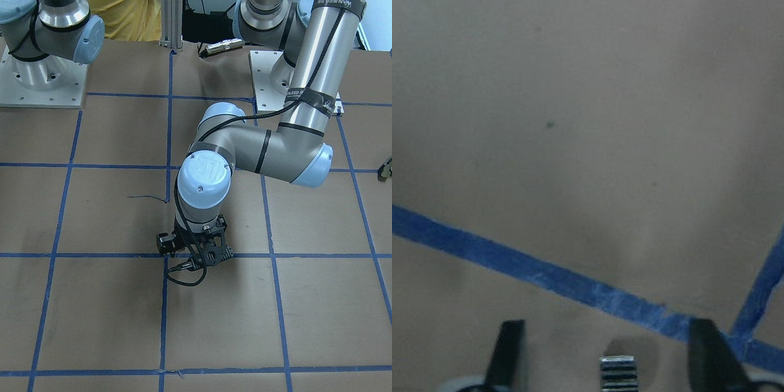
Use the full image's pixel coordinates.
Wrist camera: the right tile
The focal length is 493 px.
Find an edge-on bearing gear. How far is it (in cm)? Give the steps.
Pixel: (618, 389)
Edges: (600, 388), (638, 388)
Size in pixels = 638 - 600 = 38 px
Real size ~ 1.4 cm
Distance from the camera = focal length * real size / size in pixels = 493 * 1.4 / 38 = 18.2 cm
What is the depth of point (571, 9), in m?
0.159
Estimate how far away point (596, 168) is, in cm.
16.8
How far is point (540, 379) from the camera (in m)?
0.183
